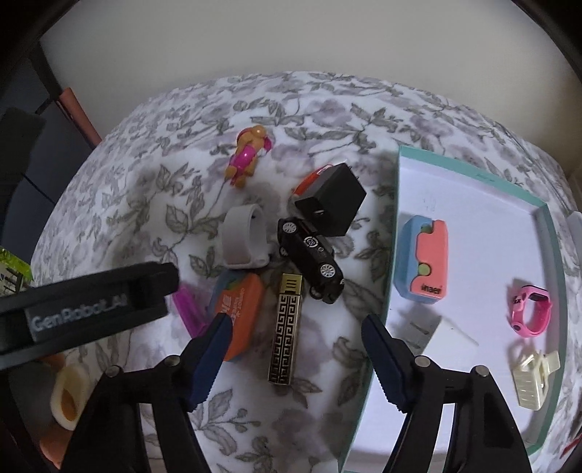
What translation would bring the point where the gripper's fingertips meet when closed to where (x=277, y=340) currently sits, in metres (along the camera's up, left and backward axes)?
(-0.021, 0.013, -0.015)

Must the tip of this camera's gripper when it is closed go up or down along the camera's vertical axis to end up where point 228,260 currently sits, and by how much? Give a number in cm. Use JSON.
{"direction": "up", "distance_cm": 3.4}

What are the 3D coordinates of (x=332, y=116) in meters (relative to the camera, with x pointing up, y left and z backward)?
(0.193, -0.051, -0.264)

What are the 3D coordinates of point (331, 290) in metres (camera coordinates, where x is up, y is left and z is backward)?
(-0.022, -0.024, -0.147)

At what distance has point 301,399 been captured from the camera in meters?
0.141

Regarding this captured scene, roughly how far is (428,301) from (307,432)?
0.443 feet

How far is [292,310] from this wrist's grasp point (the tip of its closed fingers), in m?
0.023

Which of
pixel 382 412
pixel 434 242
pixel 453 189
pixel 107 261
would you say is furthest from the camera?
pixel 107 261

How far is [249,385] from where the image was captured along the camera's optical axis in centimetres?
15.0

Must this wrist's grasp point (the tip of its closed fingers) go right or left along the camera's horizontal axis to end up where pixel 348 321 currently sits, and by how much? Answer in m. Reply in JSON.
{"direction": "right", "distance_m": 0.039}

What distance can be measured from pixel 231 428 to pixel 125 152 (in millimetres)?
525

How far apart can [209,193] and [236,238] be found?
0.393ft

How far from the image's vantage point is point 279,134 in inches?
10.31

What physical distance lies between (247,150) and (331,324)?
18.6 cm

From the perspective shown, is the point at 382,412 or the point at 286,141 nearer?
the point at 382,412

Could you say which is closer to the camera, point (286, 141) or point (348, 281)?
point (348, 281)

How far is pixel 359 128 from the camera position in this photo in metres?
0.250

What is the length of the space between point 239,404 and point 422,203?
0.796 feet

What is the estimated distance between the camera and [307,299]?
0.173 meters

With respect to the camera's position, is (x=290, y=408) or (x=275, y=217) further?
(x=275, y=217)

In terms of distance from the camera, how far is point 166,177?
0.263 meters

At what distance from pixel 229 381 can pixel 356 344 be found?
103mm

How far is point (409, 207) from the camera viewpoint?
0.627 ft

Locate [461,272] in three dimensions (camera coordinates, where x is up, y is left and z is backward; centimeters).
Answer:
(-1.4, -14.7, -15.8)

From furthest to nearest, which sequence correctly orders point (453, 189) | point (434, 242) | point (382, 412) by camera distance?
point (453, 189) > point (434, 242) > point (382, 412)

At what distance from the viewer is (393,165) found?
218 millimetres

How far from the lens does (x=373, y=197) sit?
0.669 ft
